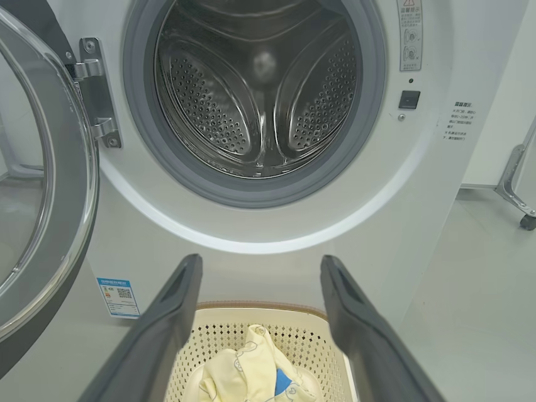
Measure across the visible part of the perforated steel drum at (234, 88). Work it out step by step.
Actual span: about 25.2 cm
Edges: (157, 88), (355, 89)
Span in the image = sqrt((355 - 157)^2 + (89 - 88)^2) = 198 px
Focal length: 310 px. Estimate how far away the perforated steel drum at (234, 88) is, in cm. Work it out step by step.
Distance = focal length * actual span / span in the image = 310 * 25.2 / 198 = 39.5 cm
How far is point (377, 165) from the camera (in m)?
0.42
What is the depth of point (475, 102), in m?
0.35
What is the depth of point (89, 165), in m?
0.30
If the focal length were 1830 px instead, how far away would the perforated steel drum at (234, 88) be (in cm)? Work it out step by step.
Distance = focal length * actual span / span in the image = 1830 * 25.2 / 198 = 232.9 cm
